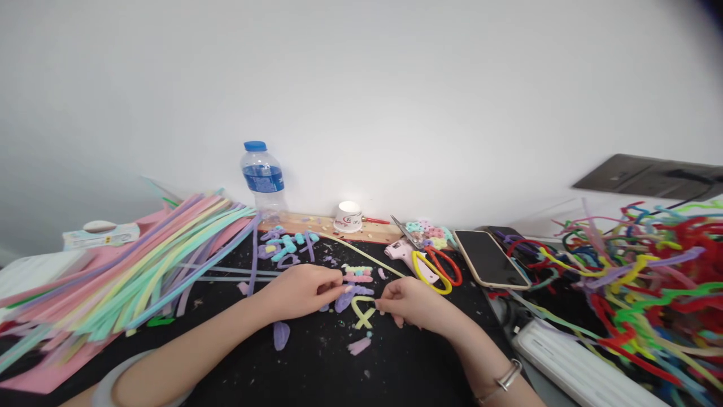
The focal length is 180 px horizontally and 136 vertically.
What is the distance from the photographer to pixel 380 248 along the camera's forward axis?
37.7 centimetres

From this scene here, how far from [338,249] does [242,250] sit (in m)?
0.181

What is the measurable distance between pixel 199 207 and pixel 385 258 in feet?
1.304

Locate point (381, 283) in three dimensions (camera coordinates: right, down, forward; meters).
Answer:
(0.034, 0.182, 0.307)

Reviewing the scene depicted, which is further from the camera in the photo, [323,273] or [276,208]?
[276,208]

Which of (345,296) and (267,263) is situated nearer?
(345,296)

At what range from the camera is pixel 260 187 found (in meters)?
0.322

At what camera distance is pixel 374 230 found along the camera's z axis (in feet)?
1.424

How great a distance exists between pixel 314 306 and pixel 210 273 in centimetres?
20.4

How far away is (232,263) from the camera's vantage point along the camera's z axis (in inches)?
12.26

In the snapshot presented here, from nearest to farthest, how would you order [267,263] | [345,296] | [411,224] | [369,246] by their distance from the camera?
[345,296] → [267,263] → [369,246] → [411,224]

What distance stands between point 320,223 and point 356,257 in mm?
142

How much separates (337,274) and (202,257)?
0.245 meters

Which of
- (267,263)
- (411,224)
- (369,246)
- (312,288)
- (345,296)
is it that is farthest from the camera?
(411,224)

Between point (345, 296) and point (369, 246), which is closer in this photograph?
point (345, 296)

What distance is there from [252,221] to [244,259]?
0.113 meters

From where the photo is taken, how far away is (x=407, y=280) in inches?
10.38

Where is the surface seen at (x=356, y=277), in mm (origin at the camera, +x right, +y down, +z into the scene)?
(-9, 163, 296)

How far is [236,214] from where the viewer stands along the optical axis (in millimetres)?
392

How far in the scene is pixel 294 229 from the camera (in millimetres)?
407

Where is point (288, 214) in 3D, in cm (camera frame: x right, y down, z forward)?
(-18.3, 3.5, 44.8)

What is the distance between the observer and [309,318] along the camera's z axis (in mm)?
249

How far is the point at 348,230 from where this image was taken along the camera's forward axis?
1.334 ft
